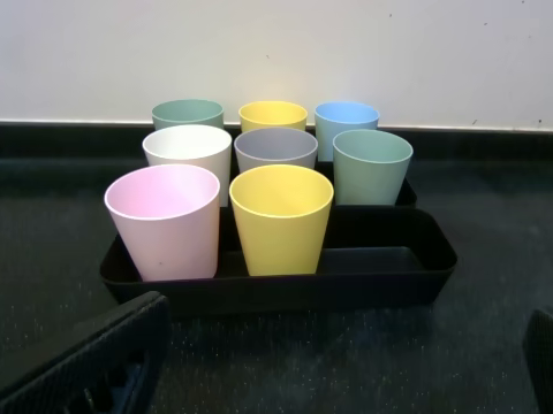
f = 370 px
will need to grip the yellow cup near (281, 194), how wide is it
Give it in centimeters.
around 6.7 cm
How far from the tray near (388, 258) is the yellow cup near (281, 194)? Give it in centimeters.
around 12.1 cm
